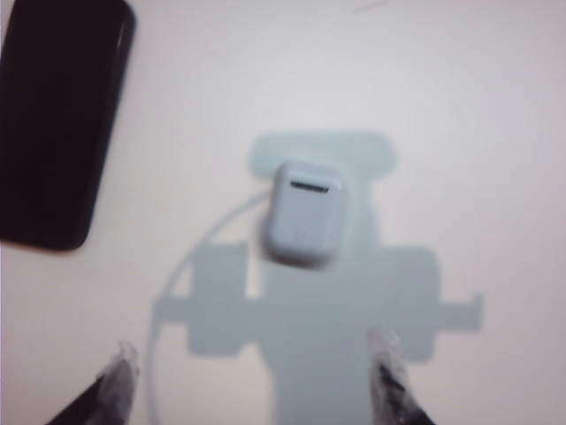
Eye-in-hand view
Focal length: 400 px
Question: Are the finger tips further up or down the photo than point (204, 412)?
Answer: Up.

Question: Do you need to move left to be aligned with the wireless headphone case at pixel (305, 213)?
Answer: No.

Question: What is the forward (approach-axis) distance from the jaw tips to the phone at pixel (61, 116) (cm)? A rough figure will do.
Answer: 18

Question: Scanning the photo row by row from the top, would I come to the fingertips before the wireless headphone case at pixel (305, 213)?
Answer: No.

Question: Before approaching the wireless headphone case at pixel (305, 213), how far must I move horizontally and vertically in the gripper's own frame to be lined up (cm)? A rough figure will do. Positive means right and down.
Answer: [2, 4]

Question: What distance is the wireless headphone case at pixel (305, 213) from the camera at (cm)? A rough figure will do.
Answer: 23

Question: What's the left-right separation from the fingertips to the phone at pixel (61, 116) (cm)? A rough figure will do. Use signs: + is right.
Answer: -14

